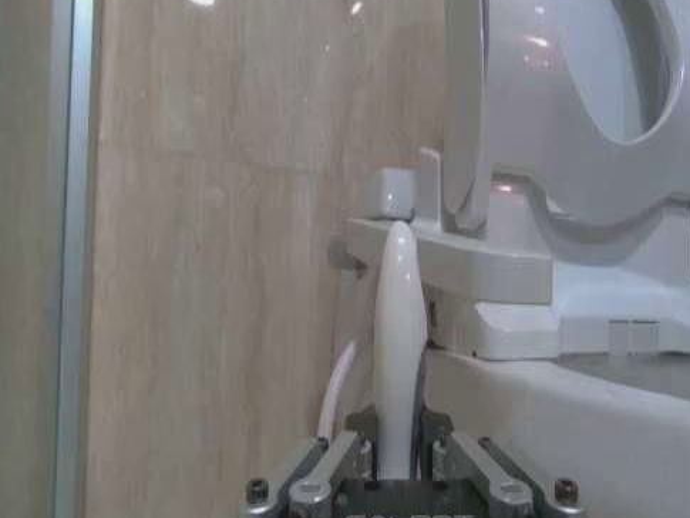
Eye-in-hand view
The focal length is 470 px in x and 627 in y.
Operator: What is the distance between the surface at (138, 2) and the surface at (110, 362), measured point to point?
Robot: around 16.1 inches
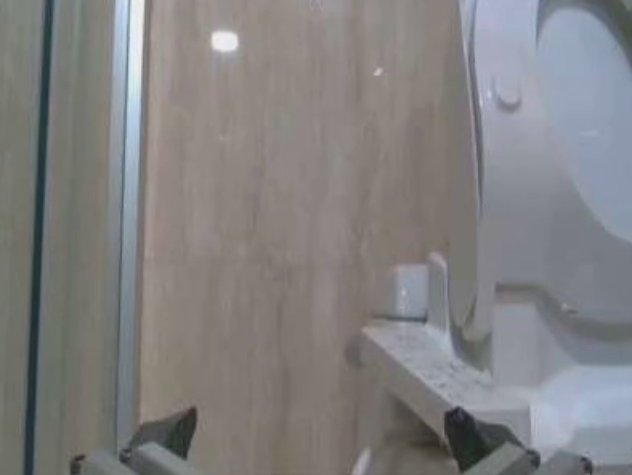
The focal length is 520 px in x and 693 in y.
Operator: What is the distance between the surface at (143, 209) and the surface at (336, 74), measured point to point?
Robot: around 15.2 inches
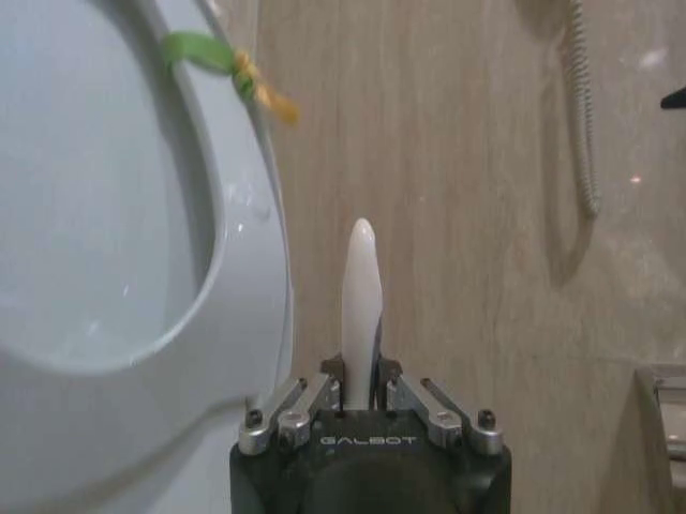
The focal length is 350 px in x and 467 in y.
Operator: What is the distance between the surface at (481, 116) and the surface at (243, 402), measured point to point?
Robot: around 21.0 inches
